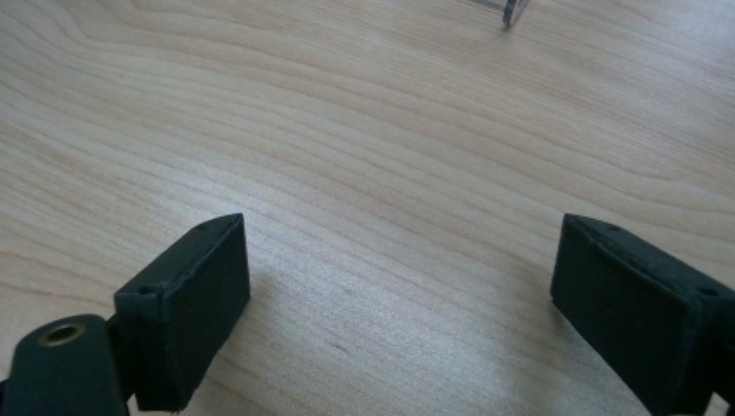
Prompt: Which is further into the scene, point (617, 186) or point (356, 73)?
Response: point (356, 73)

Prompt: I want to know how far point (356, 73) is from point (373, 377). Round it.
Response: 11 cm

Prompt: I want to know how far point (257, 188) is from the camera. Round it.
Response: 13 cm

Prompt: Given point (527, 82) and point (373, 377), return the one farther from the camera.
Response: point (527, 82)

